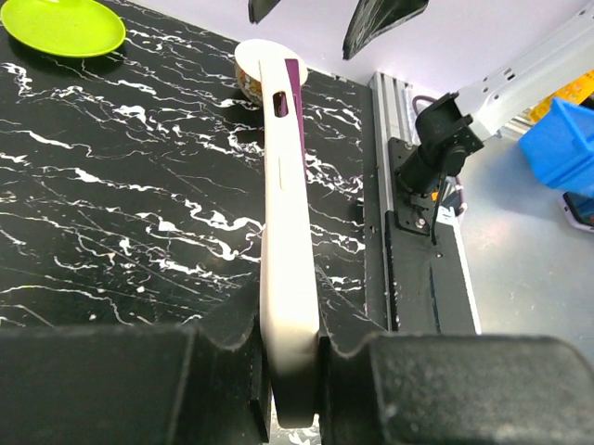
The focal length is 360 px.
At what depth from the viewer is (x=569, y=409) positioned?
30mm

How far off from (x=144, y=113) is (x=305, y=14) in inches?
15.20

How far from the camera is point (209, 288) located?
39.2 centimetres

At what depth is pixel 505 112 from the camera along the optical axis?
45.0 cm

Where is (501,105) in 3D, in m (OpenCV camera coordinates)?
(0.251, -0.149, 0.443)

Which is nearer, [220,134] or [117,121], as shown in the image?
[117,121]

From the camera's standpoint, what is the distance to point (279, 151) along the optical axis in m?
0.12

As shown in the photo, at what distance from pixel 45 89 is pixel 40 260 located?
0.819 ft

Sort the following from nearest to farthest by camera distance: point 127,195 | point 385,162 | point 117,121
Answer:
point 127,195, point 117,121, point 385,162

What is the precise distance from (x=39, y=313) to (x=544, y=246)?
0.75 meters

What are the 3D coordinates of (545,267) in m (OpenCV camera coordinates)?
(0.420, 0.071, 0.609)

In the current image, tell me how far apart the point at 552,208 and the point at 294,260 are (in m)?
0.81

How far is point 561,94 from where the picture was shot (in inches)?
34.07

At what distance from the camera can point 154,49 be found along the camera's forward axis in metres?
0.57

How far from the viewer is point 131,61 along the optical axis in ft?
1.78

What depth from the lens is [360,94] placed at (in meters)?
0.74

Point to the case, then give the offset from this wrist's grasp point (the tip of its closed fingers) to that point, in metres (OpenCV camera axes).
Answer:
[286,233], offset (-0.001, -0.017, -0.055)

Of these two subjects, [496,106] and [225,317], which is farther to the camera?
[496,106]
